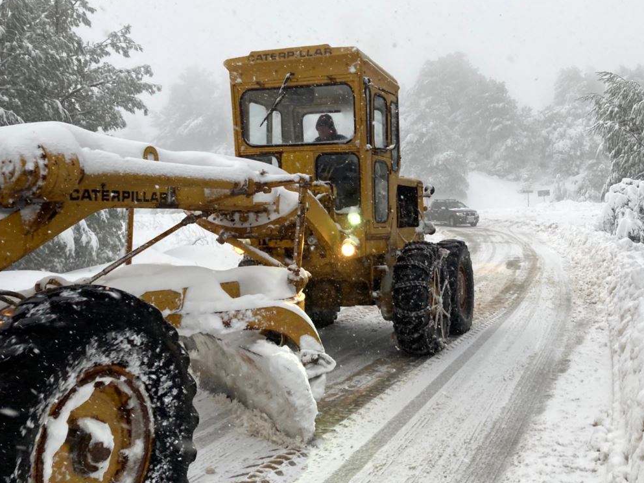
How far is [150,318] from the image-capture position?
241 cm

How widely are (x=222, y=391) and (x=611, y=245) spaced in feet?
33.1

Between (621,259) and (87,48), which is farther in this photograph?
(87,48)

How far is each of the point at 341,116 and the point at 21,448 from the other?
446 cm

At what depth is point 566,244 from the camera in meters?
17.5

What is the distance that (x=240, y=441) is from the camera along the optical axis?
150 inches

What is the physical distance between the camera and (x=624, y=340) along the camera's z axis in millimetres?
5214

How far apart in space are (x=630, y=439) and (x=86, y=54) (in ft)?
42.5

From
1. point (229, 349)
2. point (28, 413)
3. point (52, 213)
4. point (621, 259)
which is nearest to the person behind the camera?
point (28, 413)

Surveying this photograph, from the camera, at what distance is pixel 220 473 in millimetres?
3390

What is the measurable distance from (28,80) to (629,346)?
10.0 meters

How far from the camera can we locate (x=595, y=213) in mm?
26534

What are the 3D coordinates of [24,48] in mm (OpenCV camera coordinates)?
(-5076, -3285, 9855)

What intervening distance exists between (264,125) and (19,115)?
6.27 meters

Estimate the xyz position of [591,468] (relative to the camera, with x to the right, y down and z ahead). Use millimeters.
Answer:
(1577, 1330, 3416)

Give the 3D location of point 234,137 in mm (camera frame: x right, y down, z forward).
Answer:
(-916, -1092, 6062)

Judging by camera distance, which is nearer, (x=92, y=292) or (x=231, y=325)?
(x=92, y=292)

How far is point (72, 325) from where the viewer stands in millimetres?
2093

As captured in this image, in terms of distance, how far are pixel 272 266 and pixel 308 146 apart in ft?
6.71

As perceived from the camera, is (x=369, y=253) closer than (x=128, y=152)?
No

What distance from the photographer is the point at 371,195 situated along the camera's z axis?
231 inches

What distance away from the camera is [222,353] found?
4191 millimetres

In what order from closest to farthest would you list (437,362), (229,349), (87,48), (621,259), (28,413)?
(28,413) < (229,349) < (437,362) < (621,259) < (87,48)
